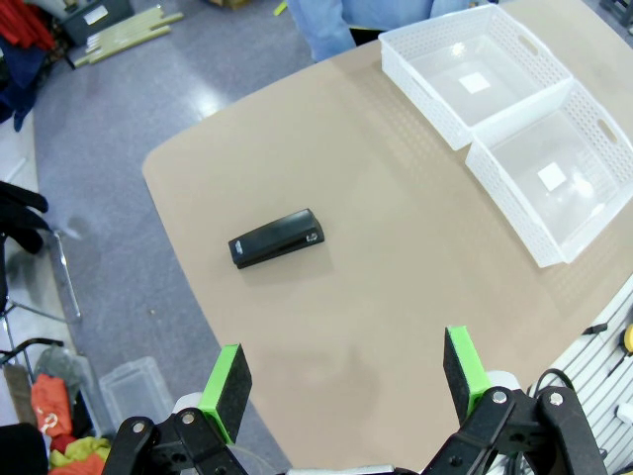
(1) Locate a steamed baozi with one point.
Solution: This photo doesn't show any steamed baozi.
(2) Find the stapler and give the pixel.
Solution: <278, 238>
